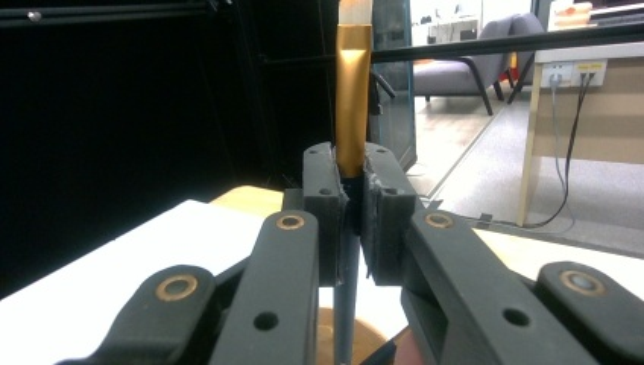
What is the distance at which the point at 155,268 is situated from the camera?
37.3cm

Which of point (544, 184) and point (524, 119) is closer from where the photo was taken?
point (544, 184)

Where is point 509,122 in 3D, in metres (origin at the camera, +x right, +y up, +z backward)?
(1.579, 0.503, -2.759)

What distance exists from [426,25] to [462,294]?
413.6cm

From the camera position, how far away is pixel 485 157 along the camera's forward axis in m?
2.204

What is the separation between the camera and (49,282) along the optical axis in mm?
376

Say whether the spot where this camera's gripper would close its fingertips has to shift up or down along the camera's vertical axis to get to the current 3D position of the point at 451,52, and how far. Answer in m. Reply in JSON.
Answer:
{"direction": "up", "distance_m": 0.373}

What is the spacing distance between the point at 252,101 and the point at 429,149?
1553 mm

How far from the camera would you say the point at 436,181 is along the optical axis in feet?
6.564

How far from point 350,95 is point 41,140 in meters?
1.142

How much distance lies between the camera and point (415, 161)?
2.195m

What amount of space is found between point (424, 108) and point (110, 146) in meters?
3.134

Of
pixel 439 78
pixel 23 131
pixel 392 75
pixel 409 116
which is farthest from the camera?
pixel 439 78

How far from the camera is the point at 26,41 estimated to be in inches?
33.66

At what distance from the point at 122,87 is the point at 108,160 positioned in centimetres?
24.3

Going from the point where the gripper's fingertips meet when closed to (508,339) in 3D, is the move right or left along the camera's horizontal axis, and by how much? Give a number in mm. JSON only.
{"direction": "right", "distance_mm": 18}

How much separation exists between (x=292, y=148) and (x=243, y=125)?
0.233 m

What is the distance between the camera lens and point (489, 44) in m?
0.881

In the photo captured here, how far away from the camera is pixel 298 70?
1.321 metres

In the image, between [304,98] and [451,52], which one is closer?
[451,52]

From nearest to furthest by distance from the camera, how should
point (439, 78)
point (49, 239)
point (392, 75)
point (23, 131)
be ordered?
point (23, 131)
point (49, 239)
point (392, 75)
point (439, 78)

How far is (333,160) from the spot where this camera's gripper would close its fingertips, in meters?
0.015

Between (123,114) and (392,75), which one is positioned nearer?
(123,114)

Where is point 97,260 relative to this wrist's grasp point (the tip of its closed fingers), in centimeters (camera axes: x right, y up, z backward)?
(-28.4, -9.0, -29.1)

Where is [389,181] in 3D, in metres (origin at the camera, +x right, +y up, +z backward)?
(0.018, 0.000, -0.090)

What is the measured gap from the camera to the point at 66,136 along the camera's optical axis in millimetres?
966

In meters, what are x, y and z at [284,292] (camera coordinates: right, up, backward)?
(-0.006, -0.019, -0.056)
